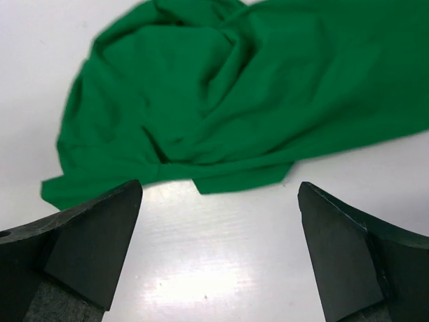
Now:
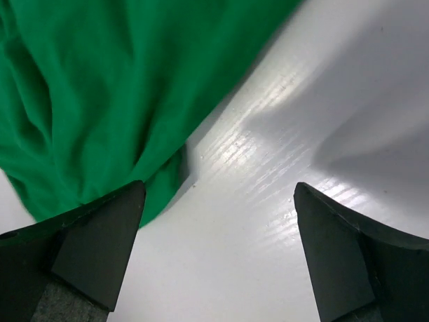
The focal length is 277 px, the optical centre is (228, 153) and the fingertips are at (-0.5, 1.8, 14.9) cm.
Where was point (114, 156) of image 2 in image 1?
[261, 137]
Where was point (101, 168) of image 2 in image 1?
[237, 138]
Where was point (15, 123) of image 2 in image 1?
[201, 73]
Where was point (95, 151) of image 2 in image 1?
[240, 126]
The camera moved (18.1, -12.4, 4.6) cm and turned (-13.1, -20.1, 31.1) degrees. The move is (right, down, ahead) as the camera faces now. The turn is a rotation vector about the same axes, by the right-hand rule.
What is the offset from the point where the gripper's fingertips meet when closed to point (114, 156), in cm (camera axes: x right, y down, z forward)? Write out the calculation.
In image 1: (261, 137)
Lens distortion: small
Without the rotation = (261, 137) rotated by (13.1, 20.1, -31.1) degrees = (333, 23)
Parallax in x = 333 − 114 = 219 px
Pixels from centre = 333 − 228 = 105 px
Depth = (focal length × move right − pixels from centre × move ahead) ÷ parallax = (277 × 18.1 − 105 × 4.6) ÷ 219 = (5013.7 − 483) ÷ 219 = 4530.7 ÷ 219 = 20.7 cm
Right of the camera = (x − centre x) × depth ÷ focal length = (114 − 228) × 20.7 ÷ 277 = -8.5 cm
Down from the camera = (y − centre y) × depth ÷ focal length = (156 − 153) × 20.7 ÷ 277 = 0.2 cm
From the fingertips = (right, down, depth) − fingertips = (-8.5, 0.2, 20.7) − (-0.5, 1.8, 14.9) = (-8.0, -1.6, 5.8) cm
Between the fingers? no
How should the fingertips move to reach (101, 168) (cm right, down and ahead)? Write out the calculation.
In image 1: (237, 138)
Lens distortion: small
Without the rotation = (237, 138) rotated by (13.1, 20.1, -31.1) degrees = (309, 41)
Parallax in x = 309 − 101 = 208 px
Pixels from centre = 309 − 228 = 81 px
Depth = (focal length × move right − pixels from centre × move ahead) ÷ parallax = (277 × 18.1 − 81 × 4.6) ÷ 208 = (5013.7 − 372.6) ÷ 208 = 4641.1 ÷ 208 = 22.3 cm
Right of the camera ≈ -10.4 cm
Down from the camera ≈ 1.2 cm
From the fingertips = (right, down, depth) − fingertips = (-10.4, 1.2, 22.3) − (-0.5, 1.8, 14.9) = (-9.9, -0.6, 7.4) cm
Between the fingers? no
